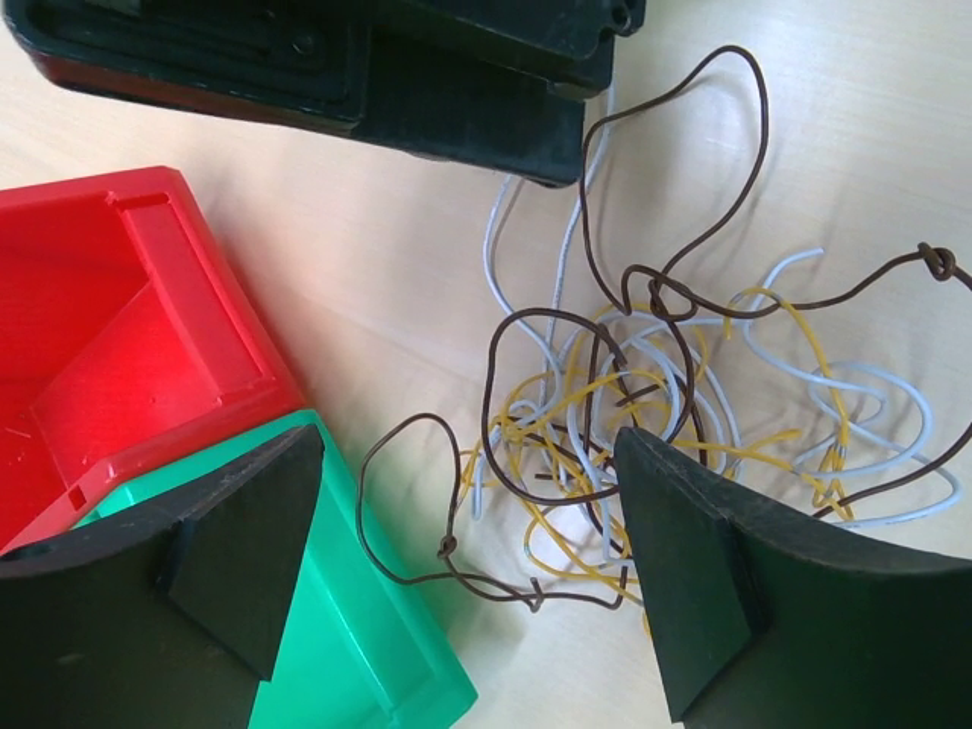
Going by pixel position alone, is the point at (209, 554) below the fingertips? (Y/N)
Y.

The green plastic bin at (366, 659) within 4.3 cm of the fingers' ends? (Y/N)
N.

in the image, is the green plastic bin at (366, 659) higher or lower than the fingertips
Lower.

